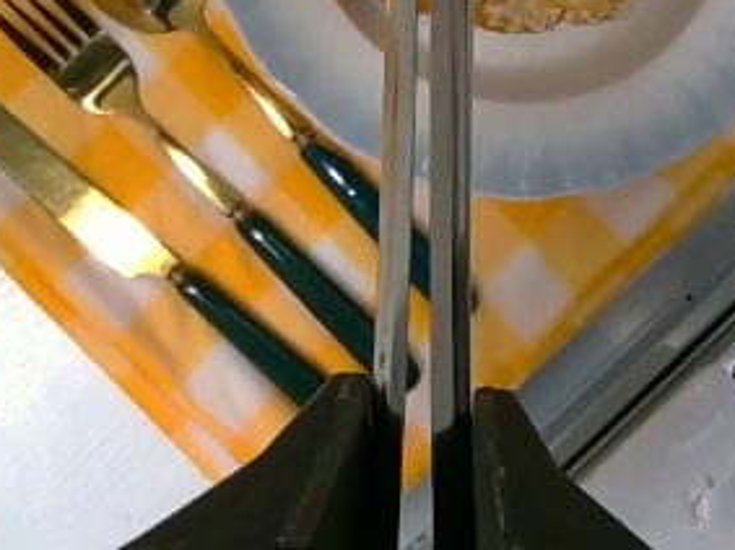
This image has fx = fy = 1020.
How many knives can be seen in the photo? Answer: There is one knife.
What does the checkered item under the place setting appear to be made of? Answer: Woven fabric
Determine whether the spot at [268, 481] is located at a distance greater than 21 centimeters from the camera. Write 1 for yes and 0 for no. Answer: 0
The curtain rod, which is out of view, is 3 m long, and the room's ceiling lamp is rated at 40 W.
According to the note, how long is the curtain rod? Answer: The curtain rod is 3 m long.
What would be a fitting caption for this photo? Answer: Gripper fingers reach over a place setting on a checkered cloth.
